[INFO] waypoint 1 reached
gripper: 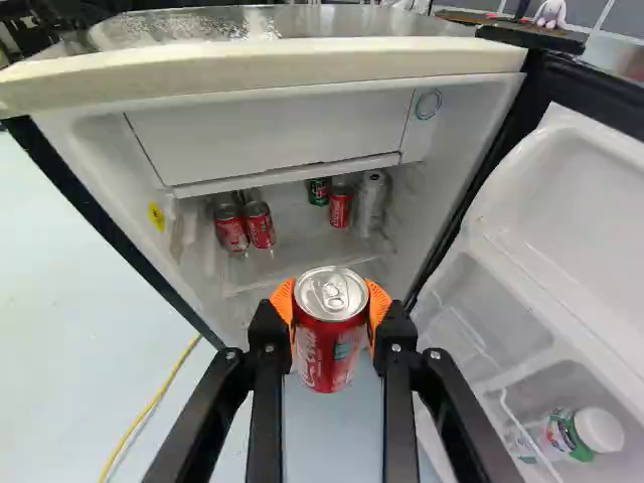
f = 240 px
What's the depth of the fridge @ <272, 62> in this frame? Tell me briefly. Roughly 17.3cm.
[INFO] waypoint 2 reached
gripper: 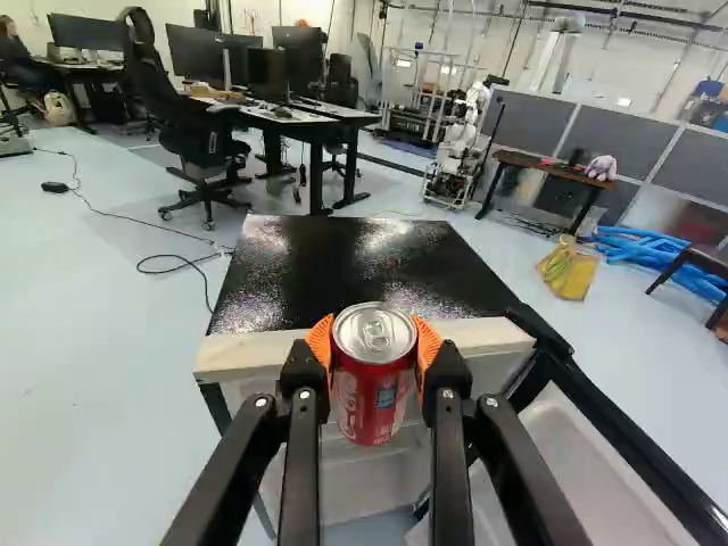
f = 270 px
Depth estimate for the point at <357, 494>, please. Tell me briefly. Around 79.2cm.
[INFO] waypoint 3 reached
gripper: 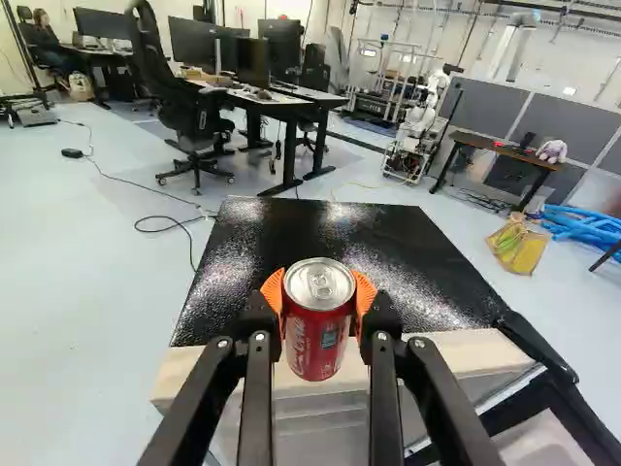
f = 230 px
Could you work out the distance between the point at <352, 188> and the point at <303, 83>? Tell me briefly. Close to 117.1cm.
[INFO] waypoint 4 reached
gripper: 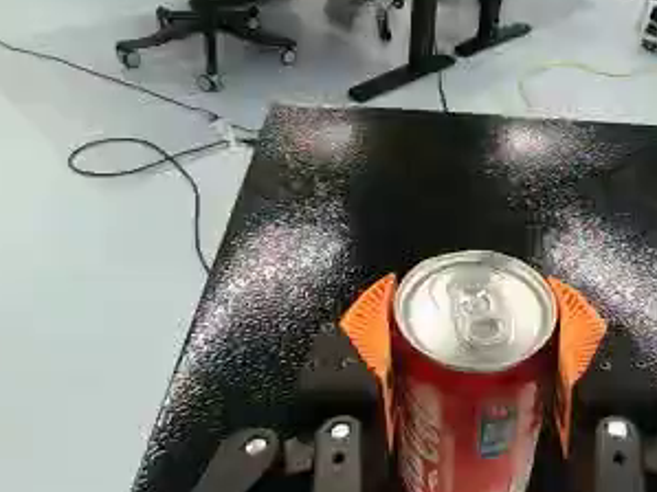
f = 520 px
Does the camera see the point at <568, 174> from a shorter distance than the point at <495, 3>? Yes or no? yes
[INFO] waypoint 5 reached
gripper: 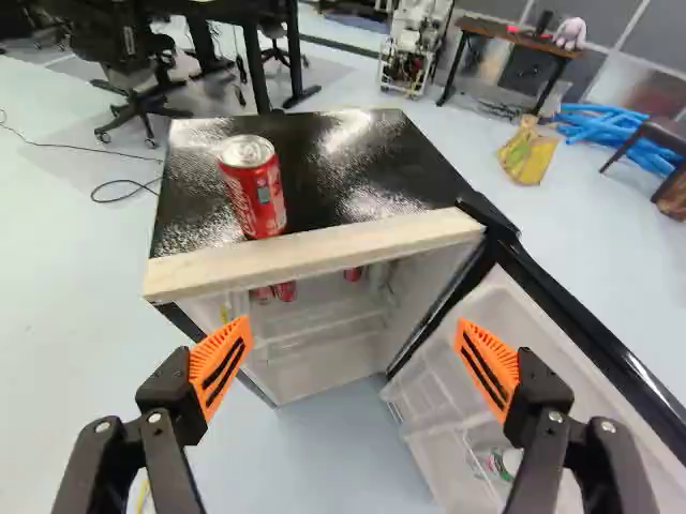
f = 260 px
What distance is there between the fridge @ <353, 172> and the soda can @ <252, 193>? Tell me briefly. 20.2cm or so.
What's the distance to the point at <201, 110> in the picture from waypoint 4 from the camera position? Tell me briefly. 196.7cm, roughly.
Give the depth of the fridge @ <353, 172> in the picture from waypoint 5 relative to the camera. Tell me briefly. Depth: 41.5cm.
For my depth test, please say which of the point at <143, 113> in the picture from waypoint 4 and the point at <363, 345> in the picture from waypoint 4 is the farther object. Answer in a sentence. My answer is the point at <143, 113> in the picture from waypoint 4.
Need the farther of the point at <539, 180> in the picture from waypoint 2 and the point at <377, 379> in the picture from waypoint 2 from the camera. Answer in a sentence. I think the point at <539, 180> in the picture from waypoint 2.
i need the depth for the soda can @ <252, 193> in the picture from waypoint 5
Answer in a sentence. The depth is 26.0cm.
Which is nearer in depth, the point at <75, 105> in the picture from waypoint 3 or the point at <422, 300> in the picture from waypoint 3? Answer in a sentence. I'd say the point at <422, 300> in the picture from waypoint 3.
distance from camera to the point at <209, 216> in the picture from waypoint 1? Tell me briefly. Around 50.4cm.
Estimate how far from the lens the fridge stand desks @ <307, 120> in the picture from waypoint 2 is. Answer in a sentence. The depth is 173.6cm.
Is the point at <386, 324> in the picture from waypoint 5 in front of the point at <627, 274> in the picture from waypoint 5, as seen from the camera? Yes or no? yes
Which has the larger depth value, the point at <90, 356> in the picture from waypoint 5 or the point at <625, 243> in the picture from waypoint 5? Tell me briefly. the point at <625, 243> in the picture from waypoint 5
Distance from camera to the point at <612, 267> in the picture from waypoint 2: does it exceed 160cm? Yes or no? yes
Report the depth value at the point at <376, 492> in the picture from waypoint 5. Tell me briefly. Approximately 76.7cm.
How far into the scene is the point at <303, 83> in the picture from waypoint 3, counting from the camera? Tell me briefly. Somewhere near 231.4cm.
